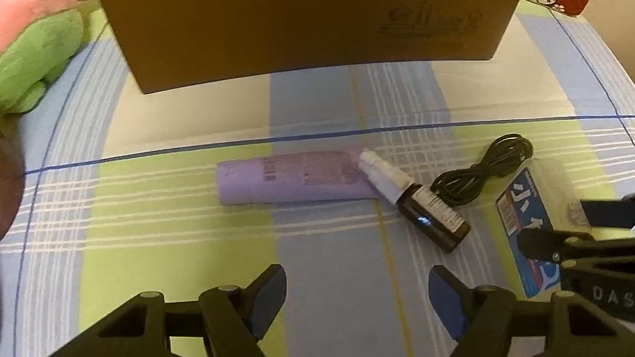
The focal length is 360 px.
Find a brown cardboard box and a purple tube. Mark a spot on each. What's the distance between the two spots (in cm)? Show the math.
Brown cardboard box: pixel (198, 7), depth ≈ 21.3 cm
Purple tube: pixel (318, 175), depth ≈ 23.1 cm
Offset across the image ≈ 14.9 cm
Depth offset = 23.1 − 21.3 = 1.8 cm
Total distance = √(offset across the image² + depth offset²) = √(14.9² + 1.8²) = 15.0 cm
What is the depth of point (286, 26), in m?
0.251
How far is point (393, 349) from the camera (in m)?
0.195
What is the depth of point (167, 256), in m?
0.209
